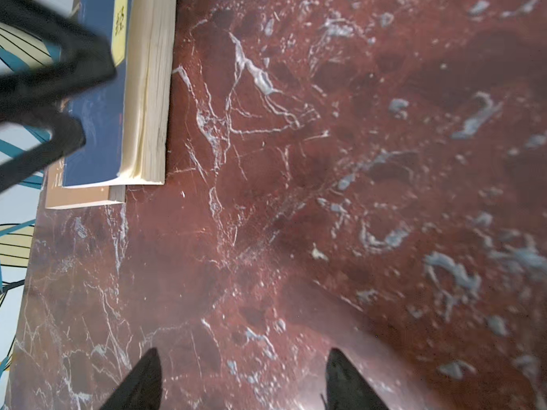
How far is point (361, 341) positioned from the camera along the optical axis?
117mm

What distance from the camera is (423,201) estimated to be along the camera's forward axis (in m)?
0.111

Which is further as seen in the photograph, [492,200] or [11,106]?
[492,200]

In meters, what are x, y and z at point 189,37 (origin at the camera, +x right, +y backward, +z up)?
(-0.063, -0.193, 0.115)

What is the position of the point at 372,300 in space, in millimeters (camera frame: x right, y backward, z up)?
(39, -116, -36)

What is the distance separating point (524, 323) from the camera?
0.310ft

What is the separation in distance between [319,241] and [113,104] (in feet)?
0.559

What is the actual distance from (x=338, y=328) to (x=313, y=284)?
2.0 centimetres

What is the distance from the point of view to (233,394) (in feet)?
0.476

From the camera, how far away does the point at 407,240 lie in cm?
11.2

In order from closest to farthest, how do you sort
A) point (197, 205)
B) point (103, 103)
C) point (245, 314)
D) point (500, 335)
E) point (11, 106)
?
point (11, 106) → point (500, 335) → point (245, 314) → point (197, 205) → point (103, 103)

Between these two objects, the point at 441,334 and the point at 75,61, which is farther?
the point at 441,334

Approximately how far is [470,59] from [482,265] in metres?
0.069

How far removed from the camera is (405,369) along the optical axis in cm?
10.8

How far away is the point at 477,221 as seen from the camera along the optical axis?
103 millimetres

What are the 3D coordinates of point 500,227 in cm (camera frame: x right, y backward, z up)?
(7.4, -10.0, -0.7)

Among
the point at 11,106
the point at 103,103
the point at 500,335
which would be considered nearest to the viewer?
the point at 11,106

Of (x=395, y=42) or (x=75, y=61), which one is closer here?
(x=75, y=61)

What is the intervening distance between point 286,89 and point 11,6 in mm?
112

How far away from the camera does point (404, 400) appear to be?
10.7 centimetres

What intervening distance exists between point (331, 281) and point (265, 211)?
47mm

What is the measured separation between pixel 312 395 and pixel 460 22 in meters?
0.153

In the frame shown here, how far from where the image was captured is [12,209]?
0.356 m
